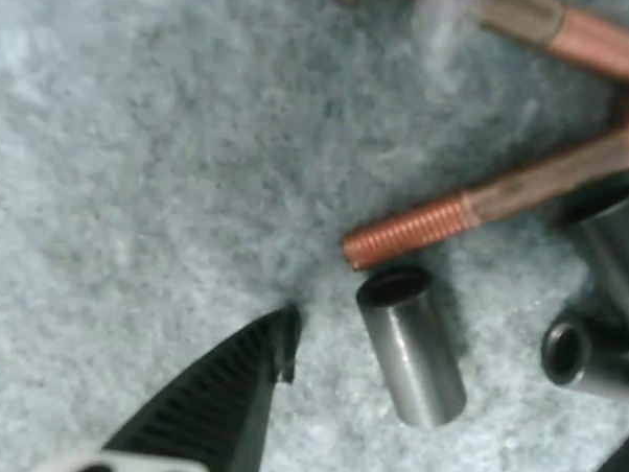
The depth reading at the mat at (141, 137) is 109 mm.
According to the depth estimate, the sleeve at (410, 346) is 110 mm from the camera.
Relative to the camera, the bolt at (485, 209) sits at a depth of 103 mm.
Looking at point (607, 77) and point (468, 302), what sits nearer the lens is point (607, 77).
